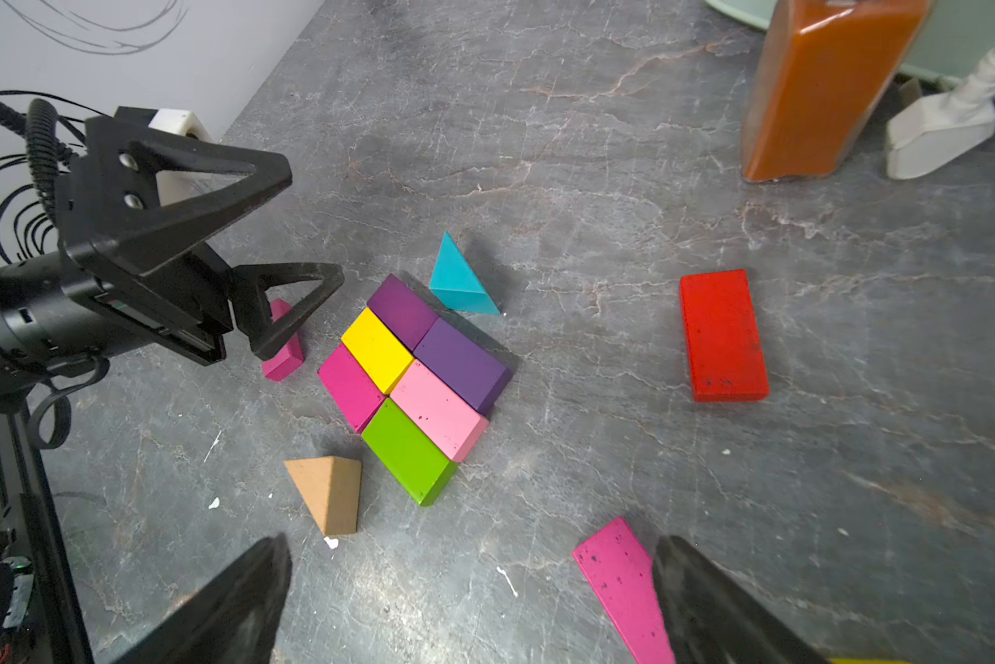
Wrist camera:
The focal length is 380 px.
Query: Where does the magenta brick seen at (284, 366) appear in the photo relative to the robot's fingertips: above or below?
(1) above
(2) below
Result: 1
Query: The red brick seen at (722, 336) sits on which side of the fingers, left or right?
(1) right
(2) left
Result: 1
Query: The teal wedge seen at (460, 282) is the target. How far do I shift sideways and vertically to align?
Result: Left by 0.8cm, up by 1.1cm.
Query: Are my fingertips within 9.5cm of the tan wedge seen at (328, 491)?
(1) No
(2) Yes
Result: 1
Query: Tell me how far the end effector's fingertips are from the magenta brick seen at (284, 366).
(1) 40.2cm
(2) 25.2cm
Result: 2
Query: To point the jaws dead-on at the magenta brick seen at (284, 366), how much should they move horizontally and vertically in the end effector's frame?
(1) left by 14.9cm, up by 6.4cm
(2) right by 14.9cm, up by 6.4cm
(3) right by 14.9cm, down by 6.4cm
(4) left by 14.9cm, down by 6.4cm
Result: 4
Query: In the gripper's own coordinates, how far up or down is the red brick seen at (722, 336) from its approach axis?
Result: Up by 0.6cm.
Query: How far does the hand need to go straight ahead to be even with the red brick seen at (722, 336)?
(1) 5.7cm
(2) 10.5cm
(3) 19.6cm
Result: 2
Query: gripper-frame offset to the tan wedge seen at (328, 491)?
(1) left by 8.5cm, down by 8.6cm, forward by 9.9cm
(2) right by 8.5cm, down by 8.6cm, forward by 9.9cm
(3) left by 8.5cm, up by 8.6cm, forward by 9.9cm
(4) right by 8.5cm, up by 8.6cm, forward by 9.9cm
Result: 1
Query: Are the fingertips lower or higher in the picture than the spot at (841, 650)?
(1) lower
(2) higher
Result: 2
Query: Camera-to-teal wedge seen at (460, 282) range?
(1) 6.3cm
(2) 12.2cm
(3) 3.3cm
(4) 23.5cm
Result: 4
